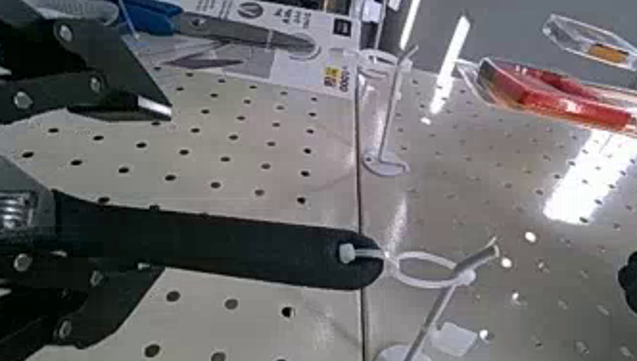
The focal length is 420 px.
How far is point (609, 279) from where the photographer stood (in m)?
0.28

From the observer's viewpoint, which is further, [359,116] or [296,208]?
[359,116]

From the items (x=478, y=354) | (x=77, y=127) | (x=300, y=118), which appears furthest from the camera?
(x=300, y=118)

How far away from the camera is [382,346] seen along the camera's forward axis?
0.688 ft

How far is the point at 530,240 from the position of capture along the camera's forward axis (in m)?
0.29

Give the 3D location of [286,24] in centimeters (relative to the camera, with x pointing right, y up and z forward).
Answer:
(-2.1, 10.4, 27.7)

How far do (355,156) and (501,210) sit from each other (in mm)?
121

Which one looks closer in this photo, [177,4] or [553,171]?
[177,4]

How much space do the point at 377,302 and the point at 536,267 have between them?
12.2 cm

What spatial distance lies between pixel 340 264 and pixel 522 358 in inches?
6.05

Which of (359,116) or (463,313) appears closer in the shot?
(463,313)

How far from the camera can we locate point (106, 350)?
0.608ft

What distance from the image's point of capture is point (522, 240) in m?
0.29

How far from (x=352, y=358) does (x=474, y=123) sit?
29.5 cm

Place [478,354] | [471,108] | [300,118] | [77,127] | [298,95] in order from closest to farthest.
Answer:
[478,354] → [77,127] → [300,118] → [298,95] → [471,108]

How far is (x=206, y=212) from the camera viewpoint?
0.26 meters

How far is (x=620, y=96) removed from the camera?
31.0cm

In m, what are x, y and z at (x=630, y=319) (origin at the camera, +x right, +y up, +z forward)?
(0.198, -0.089, 0.250)

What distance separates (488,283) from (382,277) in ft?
0.23

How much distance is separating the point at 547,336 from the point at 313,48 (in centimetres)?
22.5

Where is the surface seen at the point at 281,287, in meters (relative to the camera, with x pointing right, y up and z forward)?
(-0.020, -0.058, 0.227)

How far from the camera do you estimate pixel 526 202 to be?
326 mm

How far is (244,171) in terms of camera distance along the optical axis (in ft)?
0.96
